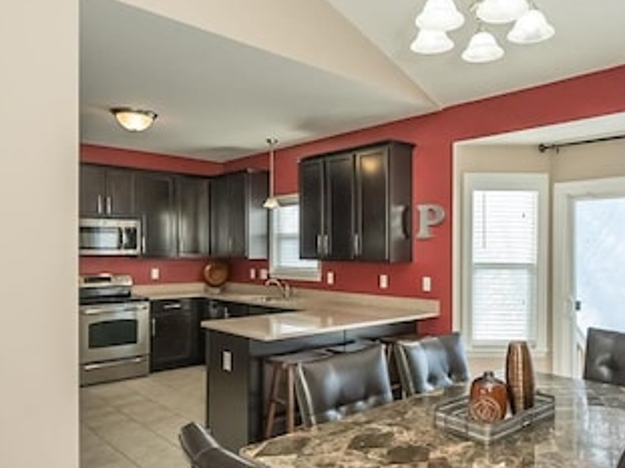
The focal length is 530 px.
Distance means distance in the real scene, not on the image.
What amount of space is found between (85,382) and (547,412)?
491 cm

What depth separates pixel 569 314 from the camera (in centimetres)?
404

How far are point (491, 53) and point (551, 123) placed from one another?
1987 millimetres

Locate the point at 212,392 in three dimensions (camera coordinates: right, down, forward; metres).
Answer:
(-0.71, 1.19, 4.03)

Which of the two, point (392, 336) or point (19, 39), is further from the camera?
point (392, 336)

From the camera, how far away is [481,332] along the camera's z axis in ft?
14.0

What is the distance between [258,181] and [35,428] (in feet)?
14.3

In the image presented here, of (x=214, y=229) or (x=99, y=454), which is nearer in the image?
(x=99, y=454)

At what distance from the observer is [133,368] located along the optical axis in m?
5.99

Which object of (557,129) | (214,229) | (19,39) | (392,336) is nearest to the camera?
(19,39)

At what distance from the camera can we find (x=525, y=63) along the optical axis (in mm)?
3516

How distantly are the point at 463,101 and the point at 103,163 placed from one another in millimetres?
4110

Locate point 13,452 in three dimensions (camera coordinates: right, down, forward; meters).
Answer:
(-1.27, 0.96, 2.50)

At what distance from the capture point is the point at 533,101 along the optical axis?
149 inches

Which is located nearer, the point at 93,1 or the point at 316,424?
the point at 316,424

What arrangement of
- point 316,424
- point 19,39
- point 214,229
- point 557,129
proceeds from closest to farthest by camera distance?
point 316,424, point 19,39, point 557,129, point 214,229

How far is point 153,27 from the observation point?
3.08m

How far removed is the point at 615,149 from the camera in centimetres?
381

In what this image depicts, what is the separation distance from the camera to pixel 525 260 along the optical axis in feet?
13.8

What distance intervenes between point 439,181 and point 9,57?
311 cm

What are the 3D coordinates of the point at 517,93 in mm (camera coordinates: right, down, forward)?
(1599, -1081, 3899)

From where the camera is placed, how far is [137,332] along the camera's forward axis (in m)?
6.04

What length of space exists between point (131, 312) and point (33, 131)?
3685 mm
